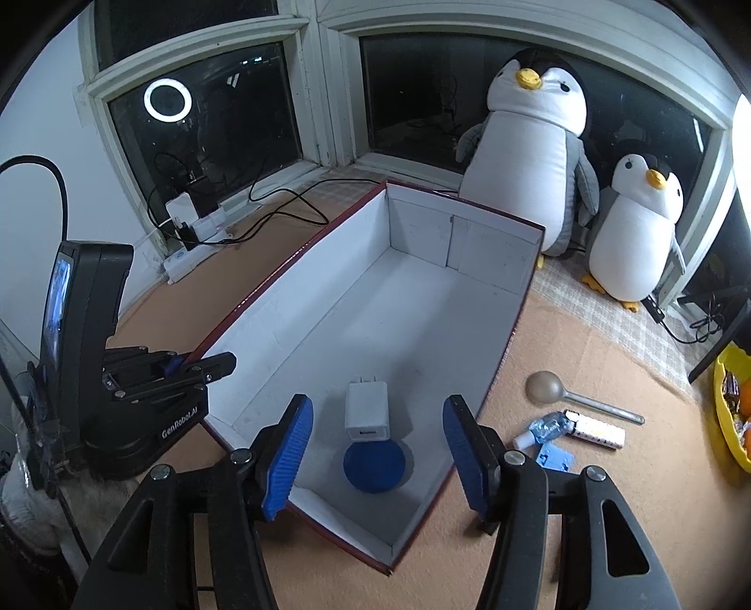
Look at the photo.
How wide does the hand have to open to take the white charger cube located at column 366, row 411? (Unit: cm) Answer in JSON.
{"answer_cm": 4}
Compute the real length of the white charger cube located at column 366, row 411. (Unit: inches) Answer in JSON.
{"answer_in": 2}
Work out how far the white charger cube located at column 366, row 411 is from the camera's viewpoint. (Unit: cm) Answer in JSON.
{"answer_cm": 23}
